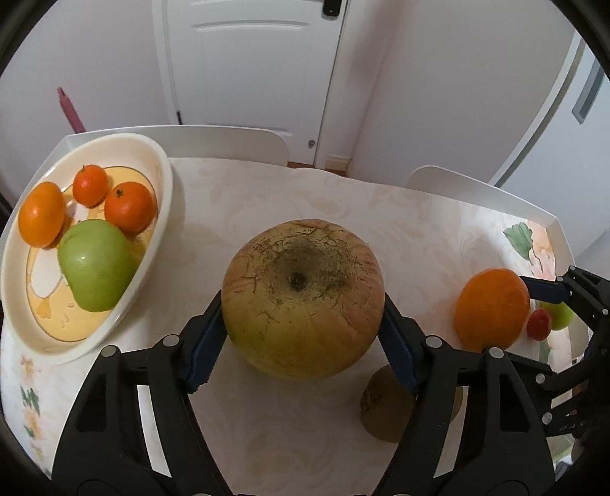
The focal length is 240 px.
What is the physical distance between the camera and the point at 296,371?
0.073m

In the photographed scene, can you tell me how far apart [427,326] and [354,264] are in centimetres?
9.4

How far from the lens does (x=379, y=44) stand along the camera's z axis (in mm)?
665

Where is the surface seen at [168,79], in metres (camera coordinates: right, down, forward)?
(-0.644, -0.729, 0.796)

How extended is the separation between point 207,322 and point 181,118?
1287mm

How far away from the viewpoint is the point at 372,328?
8.0 centimetres

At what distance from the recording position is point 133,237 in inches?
5.15

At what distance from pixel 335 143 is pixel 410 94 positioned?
2.065 ft

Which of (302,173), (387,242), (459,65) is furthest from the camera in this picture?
(459,65)

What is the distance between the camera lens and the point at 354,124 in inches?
40.42

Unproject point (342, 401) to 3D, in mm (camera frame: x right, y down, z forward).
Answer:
(21, 92, 104)

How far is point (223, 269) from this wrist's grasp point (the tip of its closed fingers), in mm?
51

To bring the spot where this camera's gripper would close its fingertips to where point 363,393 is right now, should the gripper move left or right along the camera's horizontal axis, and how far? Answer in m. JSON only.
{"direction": "right", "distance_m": 0.030}

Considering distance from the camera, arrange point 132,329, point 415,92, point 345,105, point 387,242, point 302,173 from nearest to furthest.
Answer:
1. point 132,329
2. point 387,242
3. point 302,173
4. point 415,92
5. point 345,105

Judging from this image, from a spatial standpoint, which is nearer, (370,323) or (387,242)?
(370,323)

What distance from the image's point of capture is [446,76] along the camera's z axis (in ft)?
1.114

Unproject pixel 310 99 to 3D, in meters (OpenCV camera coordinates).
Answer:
(0.029, -0.599, 0.934)

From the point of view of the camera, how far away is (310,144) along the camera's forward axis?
115.8cm

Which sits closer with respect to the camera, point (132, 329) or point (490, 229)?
point (132, 329)

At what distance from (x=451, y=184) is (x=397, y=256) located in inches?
3.62

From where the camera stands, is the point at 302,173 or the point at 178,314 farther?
the point at 302,173

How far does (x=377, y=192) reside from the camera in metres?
0.186

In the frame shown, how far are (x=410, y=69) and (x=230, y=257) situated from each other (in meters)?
0.701

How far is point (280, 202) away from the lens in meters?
0.168

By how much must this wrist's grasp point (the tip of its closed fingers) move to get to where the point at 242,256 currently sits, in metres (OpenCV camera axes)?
(-0.024, -0.025, -0.039)

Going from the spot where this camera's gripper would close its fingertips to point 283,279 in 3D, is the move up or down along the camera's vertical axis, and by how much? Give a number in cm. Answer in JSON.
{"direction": "up", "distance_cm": 1.8}

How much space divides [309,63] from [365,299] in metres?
1.005
